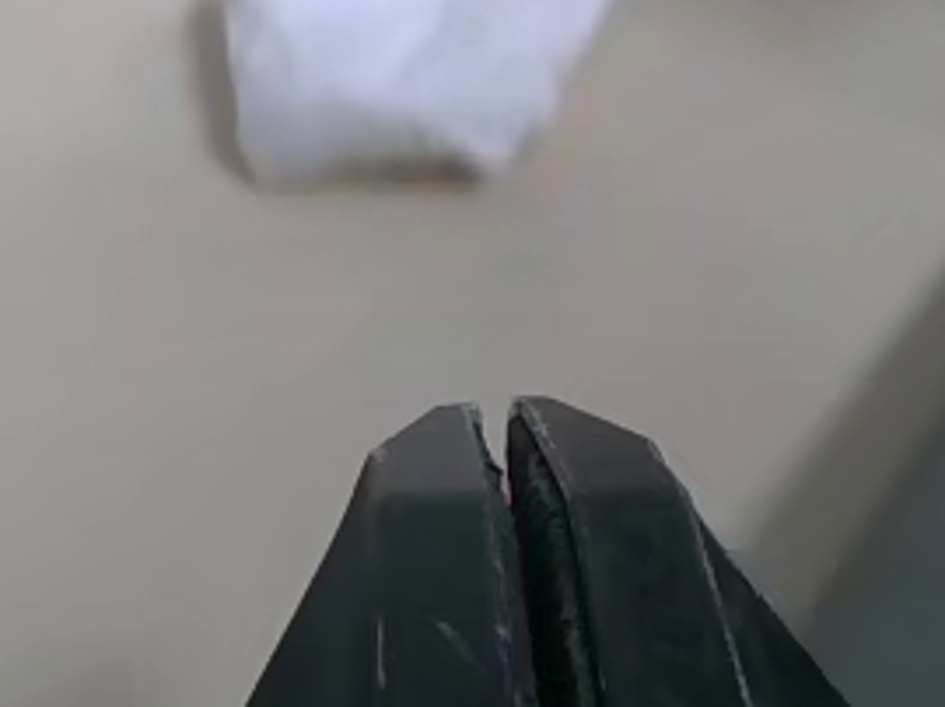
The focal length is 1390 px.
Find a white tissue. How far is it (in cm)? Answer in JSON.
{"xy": [386, 47], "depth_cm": 25.6}
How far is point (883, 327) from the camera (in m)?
0.219
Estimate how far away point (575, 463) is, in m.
0.081
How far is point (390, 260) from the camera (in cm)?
23.4
